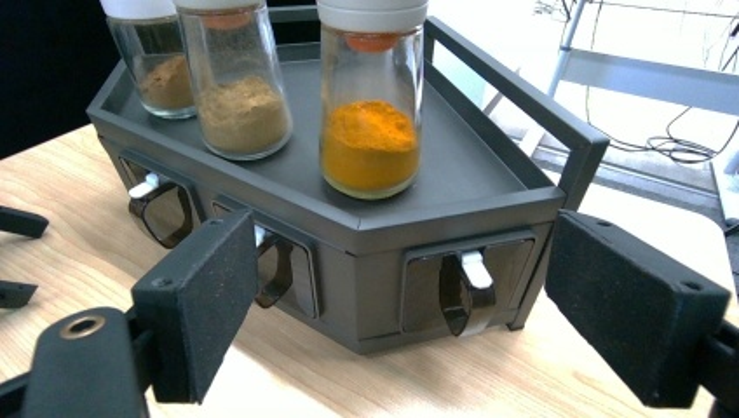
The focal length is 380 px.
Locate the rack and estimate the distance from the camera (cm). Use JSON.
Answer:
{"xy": [375, 230], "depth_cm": 17.4}

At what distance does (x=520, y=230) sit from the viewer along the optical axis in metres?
0.20

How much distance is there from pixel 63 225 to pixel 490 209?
1.265ft

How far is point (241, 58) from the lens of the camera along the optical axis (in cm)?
20.9

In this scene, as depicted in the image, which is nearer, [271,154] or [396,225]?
[396,225]

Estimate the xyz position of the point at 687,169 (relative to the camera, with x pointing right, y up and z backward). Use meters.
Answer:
(1.361, 0.169, -1.607)

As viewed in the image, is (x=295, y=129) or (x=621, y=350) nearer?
(x=621, y=350)

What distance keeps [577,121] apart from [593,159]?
22 millimetres

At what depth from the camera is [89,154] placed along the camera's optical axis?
45.4 centimetres

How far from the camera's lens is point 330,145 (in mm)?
198

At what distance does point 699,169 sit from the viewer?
1606mm

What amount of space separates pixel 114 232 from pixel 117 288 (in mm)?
74

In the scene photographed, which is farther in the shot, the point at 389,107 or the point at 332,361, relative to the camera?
the point at 332,361

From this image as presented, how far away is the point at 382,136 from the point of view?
186 millimetres

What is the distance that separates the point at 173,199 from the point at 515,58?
2547mm

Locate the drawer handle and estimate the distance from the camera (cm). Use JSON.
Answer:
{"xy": [462, 291], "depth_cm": 20.8}

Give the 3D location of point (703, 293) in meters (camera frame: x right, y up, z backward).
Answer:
(0.054, -0.014, -0.061)

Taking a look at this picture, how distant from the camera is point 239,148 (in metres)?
0.23

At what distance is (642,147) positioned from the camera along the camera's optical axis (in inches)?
68.60
